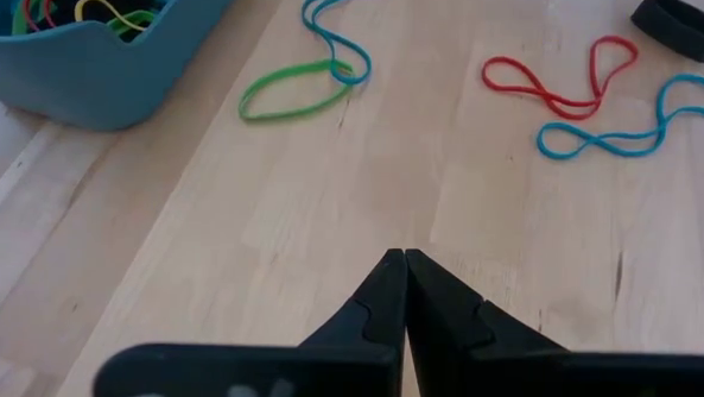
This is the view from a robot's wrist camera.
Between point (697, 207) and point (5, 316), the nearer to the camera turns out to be point (5, 316).
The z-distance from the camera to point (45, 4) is 9.0 in.
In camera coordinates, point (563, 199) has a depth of 8.3 in.
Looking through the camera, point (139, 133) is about 8.9 in away.
